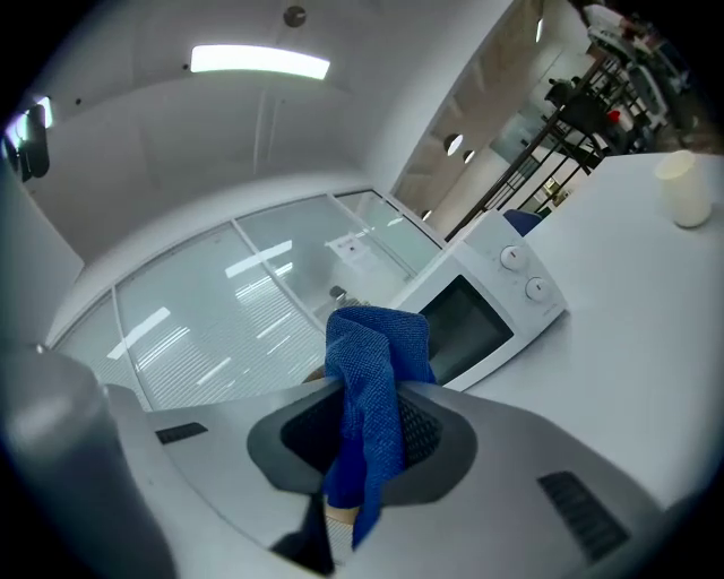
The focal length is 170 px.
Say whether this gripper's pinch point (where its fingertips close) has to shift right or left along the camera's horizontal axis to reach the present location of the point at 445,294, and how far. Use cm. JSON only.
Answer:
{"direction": "right", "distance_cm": 14.6}

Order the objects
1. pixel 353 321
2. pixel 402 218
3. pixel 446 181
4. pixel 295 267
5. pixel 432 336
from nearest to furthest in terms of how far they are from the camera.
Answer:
1. pixel 353 321
2. pixel 432 336
3. pixel 295 267
4. pixel 402 218
5. pixel 446 181

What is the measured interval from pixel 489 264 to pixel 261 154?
240.0 centimetres

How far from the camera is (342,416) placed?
3.40 inches

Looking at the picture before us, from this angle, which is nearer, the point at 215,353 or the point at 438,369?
the point at 438,369

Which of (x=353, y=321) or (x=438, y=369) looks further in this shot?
(x=438, y=369)

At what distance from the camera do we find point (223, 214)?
3.530 ft

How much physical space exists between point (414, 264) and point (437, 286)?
151.2cm

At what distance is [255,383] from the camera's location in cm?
69.9

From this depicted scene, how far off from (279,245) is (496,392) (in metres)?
1.385

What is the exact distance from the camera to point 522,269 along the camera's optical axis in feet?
0.734

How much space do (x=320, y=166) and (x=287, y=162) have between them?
449mm

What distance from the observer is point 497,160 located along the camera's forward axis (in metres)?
2.631

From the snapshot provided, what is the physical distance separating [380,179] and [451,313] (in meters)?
2.630

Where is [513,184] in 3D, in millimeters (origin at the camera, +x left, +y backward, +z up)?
(-2261, -1899, 1629)

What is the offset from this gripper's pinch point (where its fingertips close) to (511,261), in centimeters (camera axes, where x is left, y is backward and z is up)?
(-23.8, -11.5, 9.9)

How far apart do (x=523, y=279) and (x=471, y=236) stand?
0.384 ft

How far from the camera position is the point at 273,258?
109.9 cm

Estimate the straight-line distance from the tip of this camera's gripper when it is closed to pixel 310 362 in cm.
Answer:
89.0

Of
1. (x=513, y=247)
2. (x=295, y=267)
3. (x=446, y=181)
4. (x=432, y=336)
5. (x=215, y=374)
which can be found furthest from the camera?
(x=446, y=181)

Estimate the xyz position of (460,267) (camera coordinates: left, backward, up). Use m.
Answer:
(-0.159, -0.265, 0.039)

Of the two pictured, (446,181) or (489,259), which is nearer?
(489,259)

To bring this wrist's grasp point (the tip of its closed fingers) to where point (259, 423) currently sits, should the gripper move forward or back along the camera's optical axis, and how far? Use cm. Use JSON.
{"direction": "back", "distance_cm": 5.8}

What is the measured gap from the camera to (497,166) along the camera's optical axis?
2712 millimetres

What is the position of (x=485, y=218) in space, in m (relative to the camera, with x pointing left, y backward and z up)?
(-0.195, -0.234, 0.117)

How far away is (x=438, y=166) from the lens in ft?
9.965

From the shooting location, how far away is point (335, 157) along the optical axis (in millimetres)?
2360
